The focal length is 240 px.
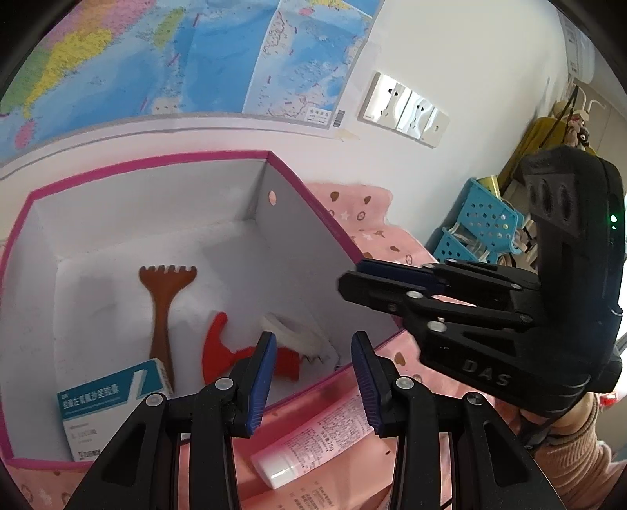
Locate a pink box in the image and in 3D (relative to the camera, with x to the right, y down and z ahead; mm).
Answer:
(157,163), at (-157, -113, 184)

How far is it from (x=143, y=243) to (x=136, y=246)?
1.0 cm

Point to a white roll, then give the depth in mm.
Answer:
[298,333], 232 mm

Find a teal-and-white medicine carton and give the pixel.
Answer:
[106, 408]

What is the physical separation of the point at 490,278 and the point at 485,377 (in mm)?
76

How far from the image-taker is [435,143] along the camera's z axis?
0.427 m

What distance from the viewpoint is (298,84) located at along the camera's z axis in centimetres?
22.4

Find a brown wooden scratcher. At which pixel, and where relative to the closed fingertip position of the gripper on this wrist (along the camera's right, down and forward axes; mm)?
(163, 306), offset (-144, -6, 66)

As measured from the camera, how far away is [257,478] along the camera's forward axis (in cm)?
13.9

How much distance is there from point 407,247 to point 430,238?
476 millimetres

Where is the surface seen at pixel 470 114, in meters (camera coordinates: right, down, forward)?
(0.382, -0.396, 0.398)

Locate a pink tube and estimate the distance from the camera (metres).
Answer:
(314, 443), 0.150 metres

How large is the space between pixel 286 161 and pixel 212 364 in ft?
0.897

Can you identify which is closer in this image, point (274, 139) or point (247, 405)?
point (247, 405)

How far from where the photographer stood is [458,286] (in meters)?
0.134

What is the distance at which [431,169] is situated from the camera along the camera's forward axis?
0.499 meters

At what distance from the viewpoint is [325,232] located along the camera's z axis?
21.2 centimetres

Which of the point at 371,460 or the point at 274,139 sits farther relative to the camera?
the point at 274,139

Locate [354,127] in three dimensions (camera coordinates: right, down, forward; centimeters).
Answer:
(6.1, -22.8, 31.6)

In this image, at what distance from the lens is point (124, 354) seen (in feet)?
0.517

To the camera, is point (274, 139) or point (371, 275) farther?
point (274, 139)

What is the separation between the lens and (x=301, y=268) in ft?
0.842
